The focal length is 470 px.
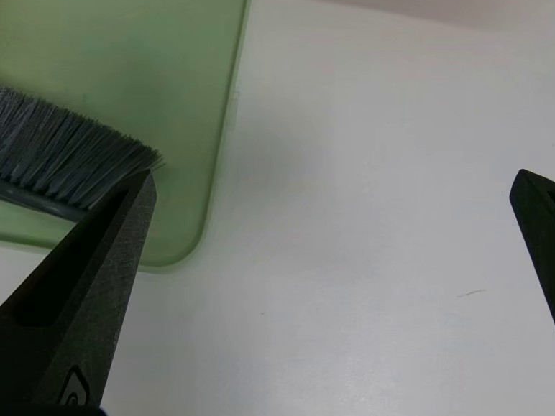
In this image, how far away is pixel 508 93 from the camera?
0.361 metres

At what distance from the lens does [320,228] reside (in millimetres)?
342

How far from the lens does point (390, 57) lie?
0.361m

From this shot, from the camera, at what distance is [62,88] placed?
0.348 metres

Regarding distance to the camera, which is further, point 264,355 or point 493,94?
point 493,94

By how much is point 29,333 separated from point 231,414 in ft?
0.922

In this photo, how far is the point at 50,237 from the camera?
1.092 ft

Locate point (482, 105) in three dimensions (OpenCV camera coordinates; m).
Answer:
(0.160, -0.080, 0.359)

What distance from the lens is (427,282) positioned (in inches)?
13.36

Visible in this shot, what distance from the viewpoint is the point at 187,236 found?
1.105ft

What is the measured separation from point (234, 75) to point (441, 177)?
0.573 ft

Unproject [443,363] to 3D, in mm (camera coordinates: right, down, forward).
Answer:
(120, 112, 332)

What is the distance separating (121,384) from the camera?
324 mm

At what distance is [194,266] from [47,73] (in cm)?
18.1

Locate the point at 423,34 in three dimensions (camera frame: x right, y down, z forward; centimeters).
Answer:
(11.6, -13.8, 36.5)

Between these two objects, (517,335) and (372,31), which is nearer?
(517,335)

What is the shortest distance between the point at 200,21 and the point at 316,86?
102 millimetres

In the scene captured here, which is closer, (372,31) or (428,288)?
(428,288)

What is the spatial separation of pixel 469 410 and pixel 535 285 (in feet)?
0.342

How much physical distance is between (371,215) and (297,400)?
0.465 feet

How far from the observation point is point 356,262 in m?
0.340
